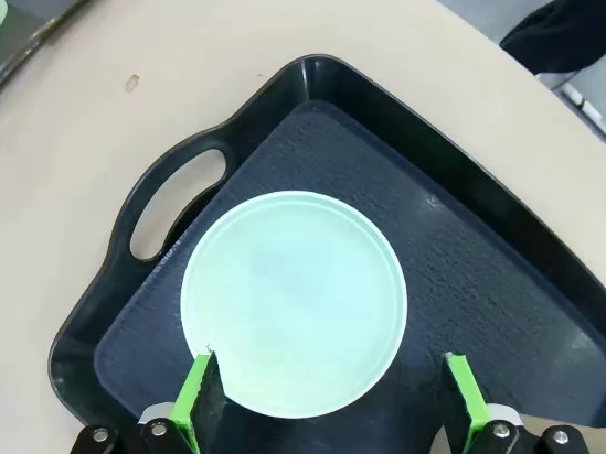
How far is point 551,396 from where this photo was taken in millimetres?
245

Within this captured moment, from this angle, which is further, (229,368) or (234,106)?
(234,106)

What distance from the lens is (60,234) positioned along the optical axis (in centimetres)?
24.6

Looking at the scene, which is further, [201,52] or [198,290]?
[201,52]

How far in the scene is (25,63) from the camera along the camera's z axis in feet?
0.89

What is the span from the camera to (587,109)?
4.338 feet

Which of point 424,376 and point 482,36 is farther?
point 482,36

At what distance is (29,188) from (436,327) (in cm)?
31.1

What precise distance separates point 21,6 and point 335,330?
40.8 cm

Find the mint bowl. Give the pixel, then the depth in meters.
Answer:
(293, 304), 0.195 meters

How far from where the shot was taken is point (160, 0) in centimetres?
29.4

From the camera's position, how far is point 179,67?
28.0 centimetres

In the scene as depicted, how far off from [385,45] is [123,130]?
0.21 meters

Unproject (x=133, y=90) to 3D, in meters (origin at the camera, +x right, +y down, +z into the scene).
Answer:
(-0.129, -0.104, 0.273)

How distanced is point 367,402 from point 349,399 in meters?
0.06

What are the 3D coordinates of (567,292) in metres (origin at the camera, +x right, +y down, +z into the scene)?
(0.207, 0.049, 0.262)

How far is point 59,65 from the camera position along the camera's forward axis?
274 millimetres

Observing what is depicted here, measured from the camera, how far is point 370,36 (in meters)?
0.30
